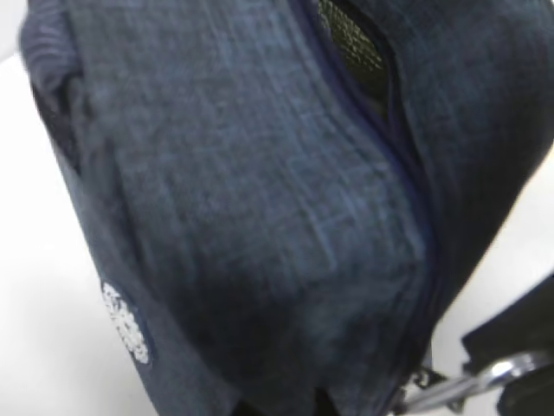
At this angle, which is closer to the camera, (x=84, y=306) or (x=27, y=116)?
(x=84, y=306)

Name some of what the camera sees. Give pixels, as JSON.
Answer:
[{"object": "metal ring-pull", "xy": [467, 385]}, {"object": "bag", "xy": [260, 225]}]

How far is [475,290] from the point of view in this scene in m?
0.265

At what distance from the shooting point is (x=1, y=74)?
412 mm

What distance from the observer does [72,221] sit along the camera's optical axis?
1.043 feet

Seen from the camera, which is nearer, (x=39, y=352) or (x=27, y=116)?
(x=39, y=352)

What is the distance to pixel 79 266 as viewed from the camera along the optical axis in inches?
11.71

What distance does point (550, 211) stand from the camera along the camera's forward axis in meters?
0.286

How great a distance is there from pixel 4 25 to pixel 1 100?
0.067 metres

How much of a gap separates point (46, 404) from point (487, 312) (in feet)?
0.875

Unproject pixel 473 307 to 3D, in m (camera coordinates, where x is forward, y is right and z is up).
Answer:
(0.259, 0.118, -0.068)

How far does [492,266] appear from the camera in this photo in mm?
272

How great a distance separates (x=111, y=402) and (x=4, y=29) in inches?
13.32

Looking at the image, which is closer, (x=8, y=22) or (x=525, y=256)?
(x=525, y=256)

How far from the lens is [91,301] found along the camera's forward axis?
11.14 inches

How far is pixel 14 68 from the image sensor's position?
41.7 cm

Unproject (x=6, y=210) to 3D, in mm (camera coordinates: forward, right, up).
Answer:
(329, -207, -12)
